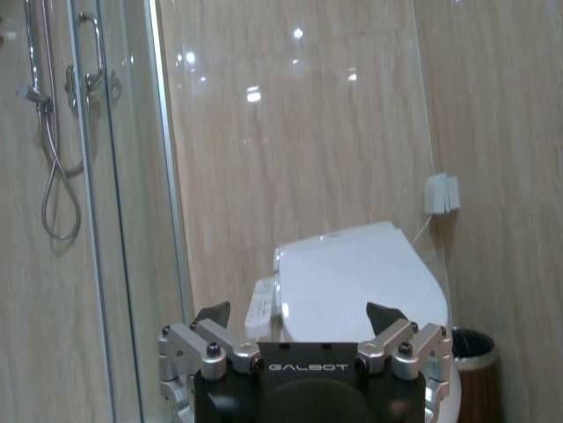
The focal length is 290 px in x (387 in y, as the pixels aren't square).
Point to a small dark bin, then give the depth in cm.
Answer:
(471,365), 81.1 cm

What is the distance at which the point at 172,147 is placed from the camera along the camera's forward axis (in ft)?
3.775

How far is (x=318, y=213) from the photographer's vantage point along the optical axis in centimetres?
115.2

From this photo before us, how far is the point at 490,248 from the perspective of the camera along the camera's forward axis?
87.3 centimetres

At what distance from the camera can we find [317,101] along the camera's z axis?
3.850ft

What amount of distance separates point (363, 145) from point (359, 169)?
7.6cm

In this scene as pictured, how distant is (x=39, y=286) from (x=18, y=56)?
0.718 m

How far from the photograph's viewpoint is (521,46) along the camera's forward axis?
2.301 feet

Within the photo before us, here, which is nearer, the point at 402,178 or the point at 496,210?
the point at 496,210

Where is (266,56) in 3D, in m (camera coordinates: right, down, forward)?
(-0.075, -0.488, 1.182)

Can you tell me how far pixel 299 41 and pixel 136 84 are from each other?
0.690 m

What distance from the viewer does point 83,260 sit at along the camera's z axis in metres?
1.139

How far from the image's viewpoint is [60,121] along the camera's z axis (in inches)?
45.97

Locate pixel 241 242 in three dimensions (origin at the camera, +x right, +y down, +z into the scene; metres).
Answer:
(-0.176, 0.087, 1.149)

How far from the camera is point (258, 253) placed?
1.145 metres

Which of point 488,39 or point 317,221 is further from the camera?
point 317,221

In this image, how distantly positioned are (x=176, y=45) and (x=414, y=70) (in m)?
0.992
